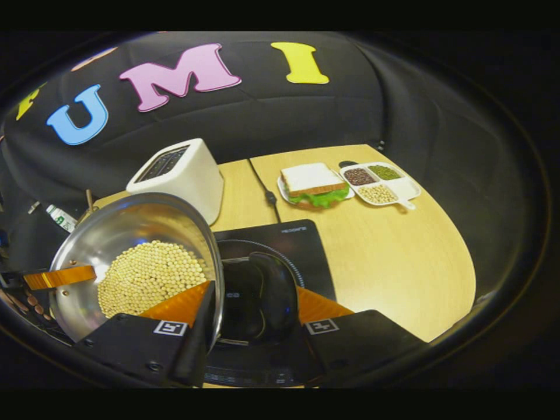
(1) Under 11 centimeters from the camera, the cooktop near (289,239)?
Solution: no
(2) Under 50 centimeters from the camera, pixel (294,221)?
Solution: yes
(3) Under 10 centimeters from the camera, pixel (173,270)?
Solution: no
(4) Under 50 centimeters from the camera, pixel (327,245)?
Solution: yes
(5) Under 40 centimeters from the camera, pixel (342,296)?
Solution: yes
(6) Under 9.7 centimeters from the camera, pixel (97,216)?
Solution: no
